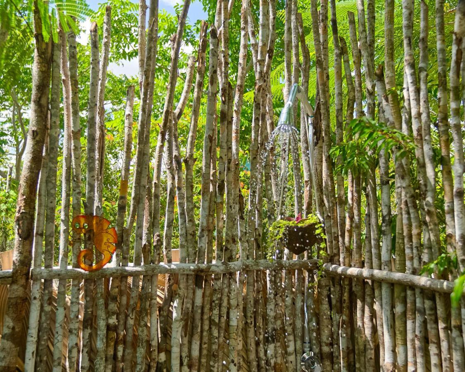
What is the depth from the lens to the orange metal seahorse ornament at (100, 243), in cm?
173.8
